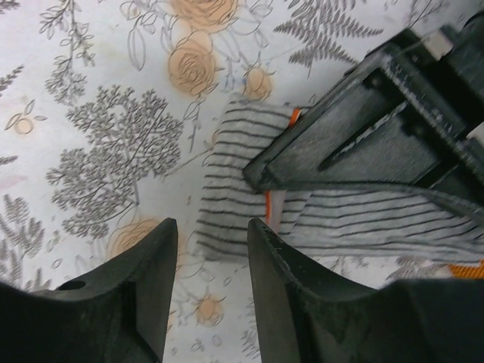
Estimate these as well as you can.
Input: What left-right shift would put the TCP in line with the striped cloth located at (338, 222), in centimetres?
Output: 7.7 centimetres to the right
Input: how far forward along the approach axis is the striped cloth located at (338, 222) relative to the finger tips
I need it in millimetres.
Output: 29 millimetres
